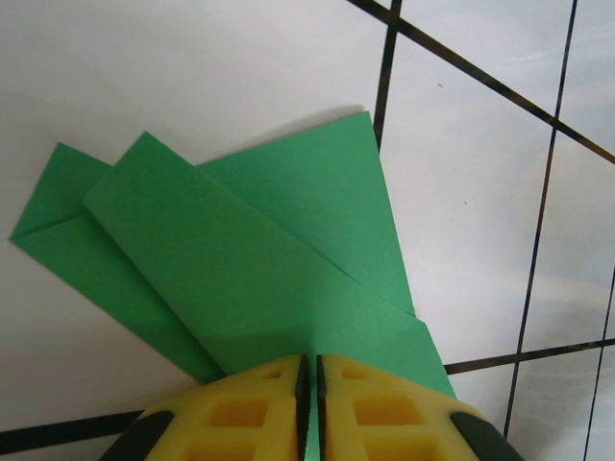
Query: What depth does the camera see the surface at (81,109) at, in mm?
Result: 63 millimeters
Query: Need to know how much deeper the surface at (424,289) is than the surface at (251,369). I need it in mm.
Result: 37 millimeters
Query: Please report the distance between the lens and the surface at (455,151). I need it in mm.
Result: 121 millimeters
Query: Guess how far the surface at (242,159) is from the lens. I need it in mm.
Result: 80 millimeters
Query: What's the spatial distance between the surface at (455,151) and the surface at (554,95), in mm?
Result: 71 millimeters
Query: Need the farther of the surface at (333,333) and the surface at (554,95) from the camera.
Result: the surface at (554,95)
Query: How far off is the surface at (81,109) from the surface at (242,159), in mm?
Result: 30 millimeters
